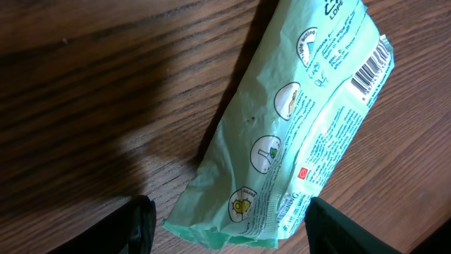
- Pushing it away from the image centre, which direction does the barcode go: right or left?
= right
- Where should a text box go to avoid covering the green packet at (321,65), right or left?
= left
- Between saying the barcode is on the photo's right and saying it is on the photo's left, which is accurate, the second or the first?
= the first
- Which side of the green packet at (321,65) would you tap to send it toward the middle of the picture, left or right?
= right
